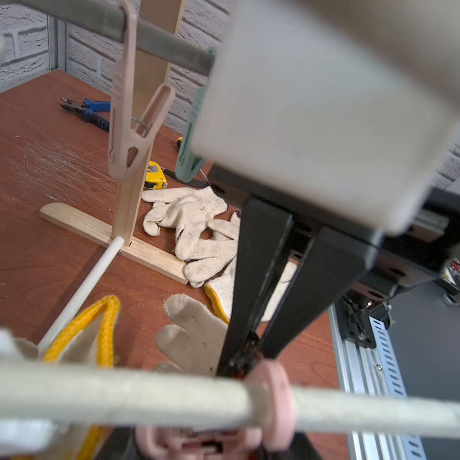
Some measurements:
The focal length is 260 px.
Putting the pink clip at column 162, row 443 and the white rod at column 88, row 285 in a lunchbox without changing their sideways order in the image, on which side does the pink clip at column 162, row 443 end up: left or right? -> right
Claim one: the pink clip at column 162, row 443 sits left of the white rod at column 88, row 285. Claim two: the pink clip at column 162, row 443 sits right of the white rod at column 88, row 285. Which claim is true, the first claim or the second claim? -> the second claim
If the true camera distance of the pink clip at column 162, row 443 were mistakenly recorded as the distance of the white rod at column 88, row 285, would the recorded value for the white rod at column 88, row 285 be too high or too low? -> too low
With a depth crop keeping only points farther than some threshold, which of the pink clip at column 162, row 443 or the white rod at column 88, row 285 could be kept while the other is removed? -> the white rod
